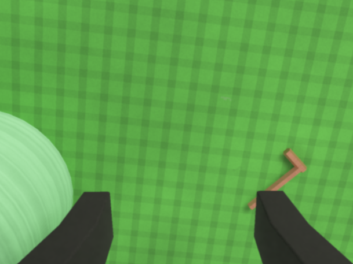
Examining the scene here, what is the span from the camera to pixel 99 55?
16.1 centimetres

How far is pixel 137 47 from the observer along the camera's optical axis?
160 mm

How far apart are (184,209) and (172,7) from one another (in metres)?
0.100

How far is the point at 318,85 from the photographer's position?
0.542 ft

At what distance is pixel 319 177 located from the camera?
0.179 metres

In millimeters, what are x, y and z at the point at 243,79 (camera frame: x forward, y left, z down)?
(164, -31, -25)

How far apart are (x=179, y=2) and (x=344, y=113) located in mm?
94

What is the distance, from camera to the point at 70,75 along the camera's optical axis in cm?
16.3

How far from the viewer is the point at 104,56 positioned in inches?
6.33

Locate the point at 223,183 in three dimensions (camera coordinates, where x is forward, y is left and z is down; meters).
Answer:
(0.180, -0.024, 0.026)

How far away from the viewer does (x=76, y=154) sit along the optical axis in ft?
0.575

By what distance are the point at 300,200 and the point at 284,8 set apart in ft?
0.315

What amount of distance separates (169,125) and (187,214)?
4.9 cm

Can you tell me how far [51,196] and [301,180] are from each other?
12.0 centimetres

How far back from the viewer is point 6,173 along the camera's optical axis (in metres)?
0.132

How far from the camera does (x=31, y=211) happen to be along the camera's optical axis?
5.29 inches

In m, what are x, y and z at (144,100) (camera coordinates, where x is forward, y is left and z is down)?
(0.167, 0.015, -0.015)

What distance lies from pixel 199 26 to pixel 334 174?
100 millimetres
